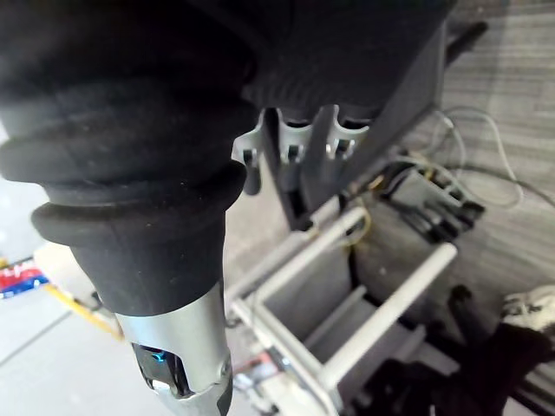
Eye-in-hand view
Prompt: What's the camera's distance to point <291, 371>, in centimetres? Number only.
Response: 86.2

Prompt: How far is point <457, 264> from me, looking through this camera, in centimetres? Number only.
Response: 98.7

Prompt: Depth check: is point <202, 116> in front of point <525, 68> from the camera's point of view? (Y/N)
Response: Y

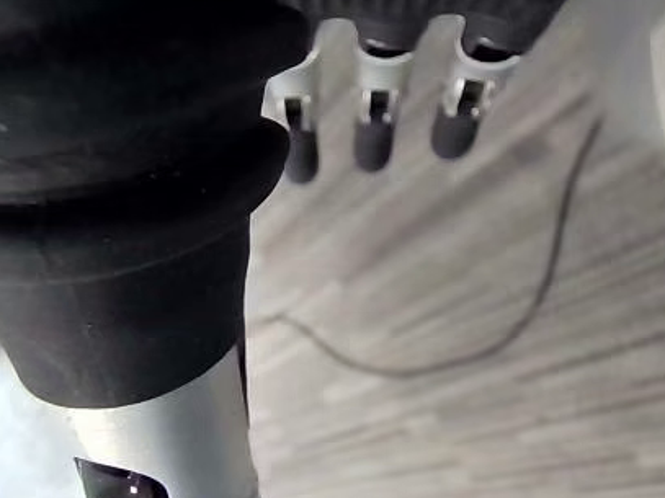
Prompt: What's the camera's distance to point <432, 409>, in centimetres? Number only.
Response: 80.4

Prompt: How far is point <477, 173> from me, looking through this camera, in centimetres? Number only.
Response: 63.7

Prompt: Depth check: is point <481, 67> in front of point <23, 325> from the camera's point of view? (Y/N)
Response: N

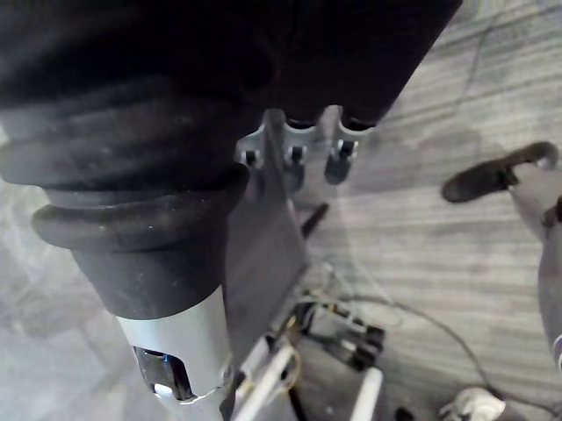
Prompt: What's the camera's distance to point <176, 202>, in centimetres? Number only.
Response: 5.7

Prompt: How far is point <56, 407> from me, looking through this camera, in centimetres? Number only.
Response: 23.6

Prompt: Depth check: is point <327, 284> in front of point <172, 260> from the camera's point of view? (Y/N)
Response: N

